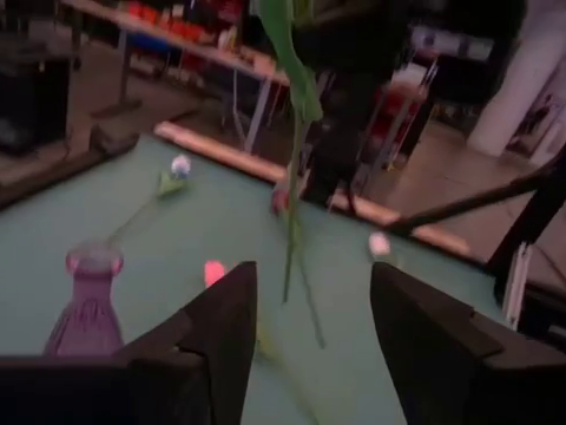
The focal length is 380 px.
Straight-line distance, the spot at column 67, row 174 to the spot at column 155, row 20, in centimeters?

270.5 centimeters

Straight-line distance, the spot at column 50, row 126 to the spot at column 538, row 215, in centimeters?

259.3 centimeters

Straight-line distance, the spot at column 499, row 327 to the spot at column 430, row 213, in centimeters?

67.2 centimeters

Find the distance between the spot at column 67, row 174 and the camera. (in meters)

0.578 meters

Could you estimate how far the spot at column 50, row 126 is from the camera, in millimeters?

2352 millimeters

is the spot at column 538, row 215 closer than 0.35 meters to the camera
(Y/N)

N

